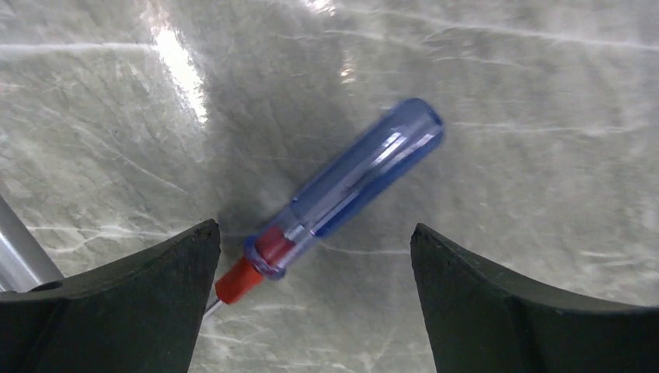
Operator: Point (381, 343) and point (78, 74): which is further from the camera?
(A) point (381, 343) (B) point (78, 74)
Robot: A
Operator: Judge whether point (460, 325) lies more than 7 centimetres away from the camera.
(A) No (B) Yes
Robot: B
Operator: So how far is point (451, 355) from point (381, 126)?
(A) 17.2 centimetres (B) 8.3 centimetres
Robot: B
